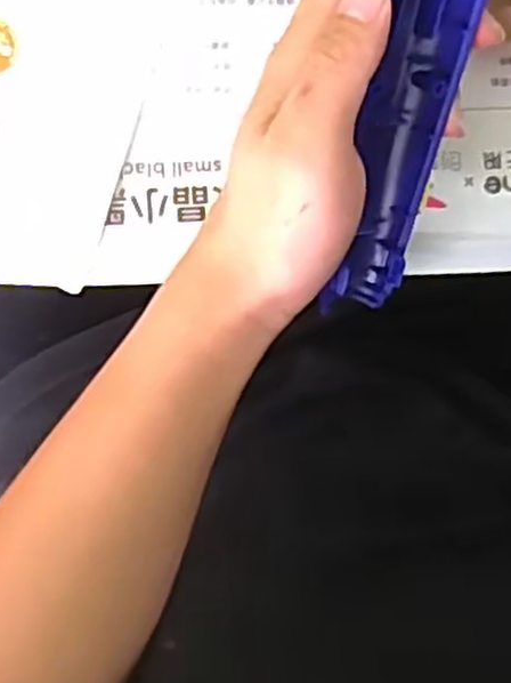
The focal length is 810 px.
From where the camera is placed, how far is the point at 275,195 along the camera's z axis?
0.764 ft

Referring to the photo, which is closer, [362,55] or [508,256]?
[362,55]

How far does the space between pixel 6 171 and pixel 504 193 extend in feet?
0.638

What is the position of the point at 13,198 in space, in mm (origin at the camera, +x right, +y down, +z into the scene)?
(-91, -53, 295)

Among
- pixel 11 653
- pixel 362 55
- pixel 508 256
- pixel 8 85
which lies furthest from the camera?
pixel 508 256

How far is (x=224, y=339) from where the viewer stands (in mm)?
263

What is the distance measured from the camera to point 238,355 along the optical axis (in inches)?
10.68

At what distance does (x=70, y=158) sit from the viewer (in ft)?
0.969

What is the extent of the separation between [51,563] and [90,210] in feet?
0.406

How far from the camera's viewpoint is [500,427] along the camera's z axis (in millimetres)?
381

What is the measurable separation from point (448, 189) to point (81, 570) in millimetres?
195

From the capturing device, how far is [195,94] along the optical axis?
301 mm

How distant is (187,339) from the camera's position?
261 mm

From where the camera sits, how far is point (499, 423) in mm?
383

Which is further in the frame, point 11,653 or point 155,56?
point 155,56

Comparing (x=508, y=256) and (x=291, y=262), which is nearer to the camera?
(x=291, y=262)

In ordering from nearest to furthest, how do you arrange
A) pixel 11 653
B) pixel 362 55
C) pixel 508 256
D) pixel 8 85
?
1. pixel 362 55
2. pixel 11 653
3. pixel 8 85
4. pixel 508 256

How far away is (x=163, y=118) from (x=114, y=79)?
0.078ft

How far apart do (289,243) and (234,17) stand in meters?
0.115

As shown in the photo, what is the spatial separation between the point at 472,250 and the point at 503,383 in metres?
0.094

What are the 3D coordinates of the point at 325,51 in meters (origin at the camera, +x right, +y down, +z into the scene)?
(0.020, -0.083, 0.225)

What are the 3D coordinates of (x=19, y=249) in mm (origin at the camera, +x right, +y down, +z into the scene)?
(-90, -35, 304)

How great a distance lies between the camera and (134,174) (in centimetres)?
30.1
